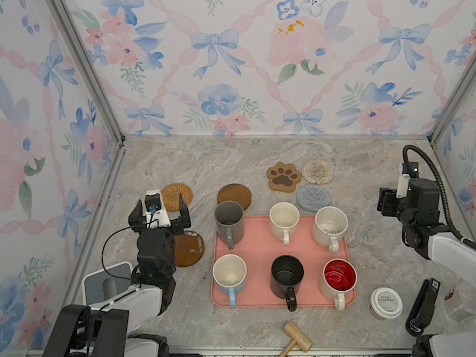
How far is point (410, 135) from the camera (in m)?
1.258
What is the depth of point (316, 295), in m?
0.864
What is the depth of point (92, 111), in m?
1.097
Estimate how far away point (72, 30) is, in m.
0.915
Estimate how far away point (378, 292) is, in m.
0.797
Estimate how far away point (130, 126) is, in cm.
122.8
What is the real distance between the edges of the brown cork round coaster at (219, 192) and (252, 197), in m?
0.108
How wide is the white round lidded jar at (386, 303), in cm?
8.3
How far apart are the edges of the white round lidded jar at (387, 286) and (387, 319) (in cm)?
7.3
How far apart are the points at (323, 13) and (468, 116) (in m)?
0.595
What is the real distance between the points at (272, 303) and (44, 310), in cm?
58.4
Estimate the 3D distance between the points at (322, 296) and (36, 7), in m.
1.024
